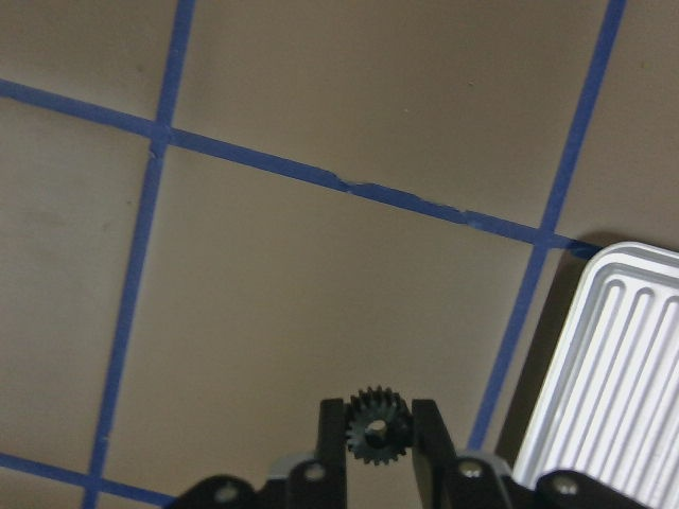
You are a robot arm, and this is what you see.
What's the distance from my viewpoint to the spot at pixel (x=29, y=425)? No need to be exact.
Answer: 33 cm
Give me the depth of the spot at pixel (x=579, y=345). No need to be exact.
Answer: 32 cm
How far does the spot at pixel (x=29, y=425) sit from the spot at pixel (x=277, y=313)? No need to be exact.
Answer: 19 cm
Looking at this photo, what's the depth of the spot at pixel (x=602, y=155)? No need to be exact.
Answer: 30 cm
